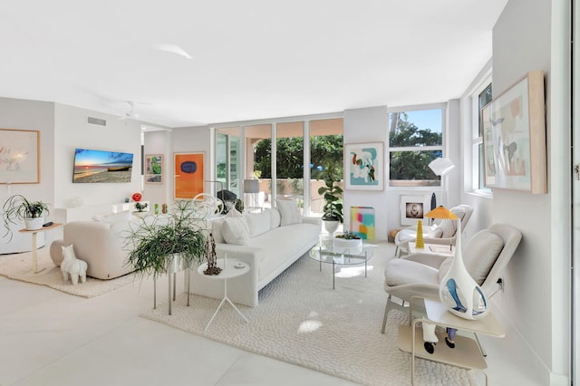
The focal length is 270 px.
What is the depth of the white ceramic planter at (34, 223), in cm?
351.6
